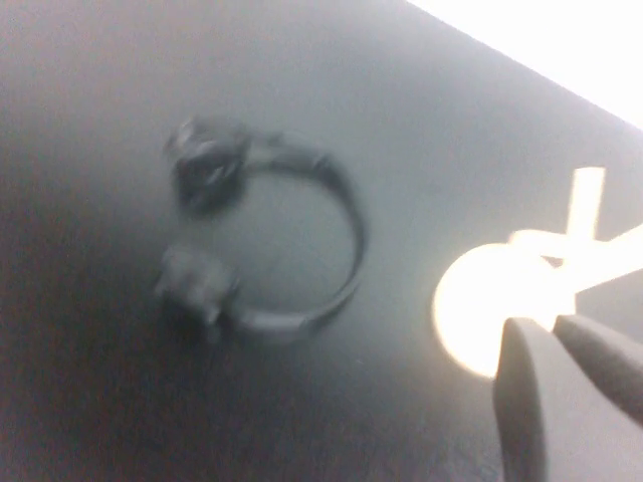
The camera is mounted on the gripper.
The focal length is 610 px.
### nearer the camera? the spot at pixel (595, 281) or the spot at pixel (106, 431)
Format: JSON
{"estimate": "spot at pixel (106, 431)"}

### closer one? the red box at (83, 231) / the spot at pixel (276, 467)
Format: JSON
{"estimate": null}

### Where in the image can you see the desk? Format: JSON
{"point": [89, 121]}

